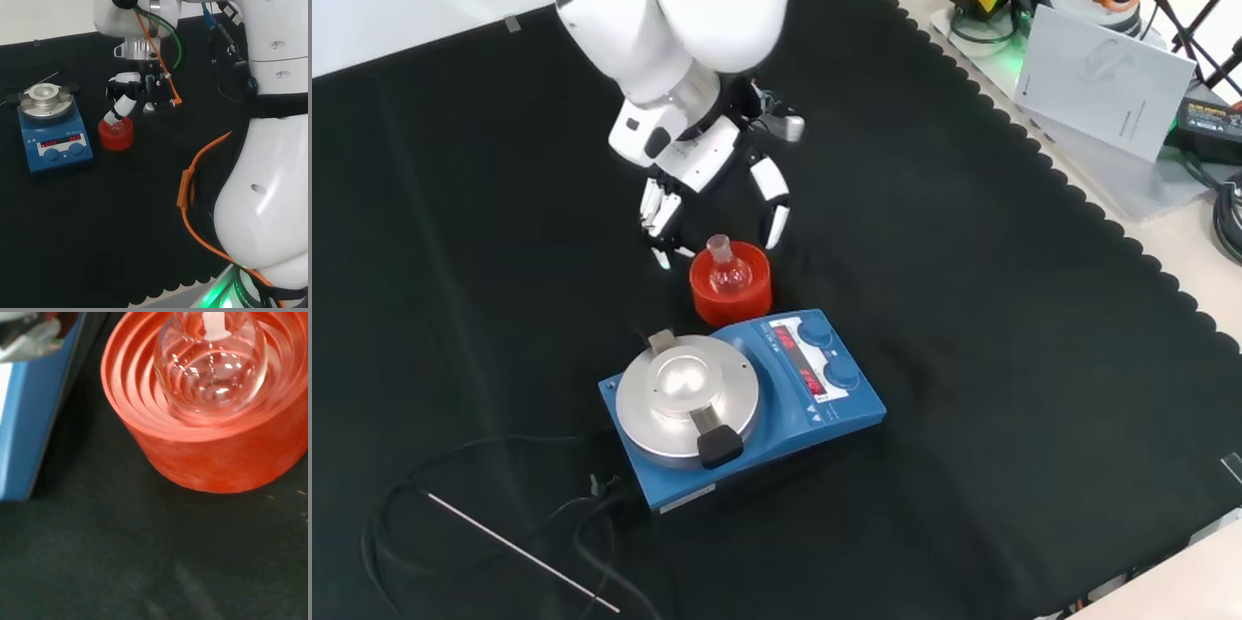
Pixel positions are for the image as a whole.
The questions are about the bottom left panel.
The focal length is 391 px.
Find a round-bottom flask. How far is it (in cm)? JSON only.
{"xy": [210, 366], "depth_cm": 16.3}
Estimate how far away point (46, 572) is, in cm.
18.4
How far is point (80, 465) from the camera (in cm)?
20.9
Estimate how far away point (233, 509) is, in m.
0.178
